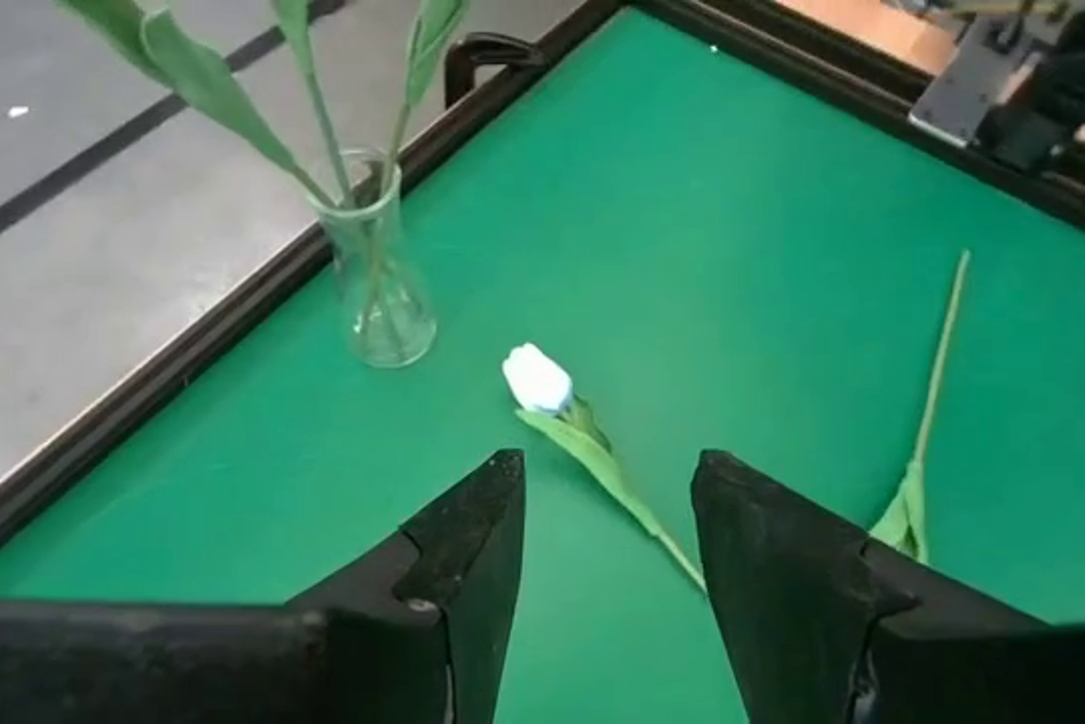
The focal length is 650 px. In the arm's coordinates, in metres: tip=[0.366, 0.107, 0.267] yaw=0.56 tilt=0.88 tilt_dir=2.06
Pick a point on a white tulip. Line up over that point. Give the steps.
White tulip: pixel (537, 379)
Going straight down, the gripper lands at: (510, 668)
Offset right in the picture ~ 0.013 m
Offset up in the picture ~ 0.163 m
Picture right, in the arm's axes = (cos(yaw), sin(yaw)) = (cos(0.56), sin(0.56)) = (0.847, 0.531)
Picture up, in the arm's axes = (-sin(yaw), cos(yaw)) = (-0.531, 0.847)
Move = offset right * picture right + offset up * picture up = 0.013 * (0.847, 0.531) + 0.163 * (-0.531, 0.847) = (-0.076, 0.145) m
New position = tip + move = (0.366, 0.107) + (-0.076, 0.145) = (0.290, 0.252) m
Length of the move = sqrt((-0.076)**2 + 0.145**2) = 0.164 m
Lined up before the move (within 0.02 m)? 0.164 >= 0.02, so no
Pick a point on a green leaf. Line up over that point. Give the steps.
Green leaf: pixel (113, 29)
Going straight down, the gripper lands at: (510, 668)
Offset right in the picture ~ -0.131 m
Offset up in the picture ~ 0.143 m
Picture right, in the arm's axes = (cos(yaw), sin(yaw)) = (cos(0.56), sin(0.56)) = (0.847, 0.531)
Picture up, in the arm's axes = (-sin(yaw), cos(yaw)) = (-0.531, 0.847)
Move = offset right * picture right + offset up * picture up = -0.131 * (0.847, 0.531) + 0.143 * (-0.531, 0.847) = (-0.187, 0.052) m
New position = tip + move = (0.366, 0.107) + (-0.187, 0.052) = (0.179, 0.159) m
Length of the move = sqrt((-0.187)**2 + 0.052**2) = 0.194 m
Lined up before the move (within 0.02 m)? 0.194 >= 0.02, so no
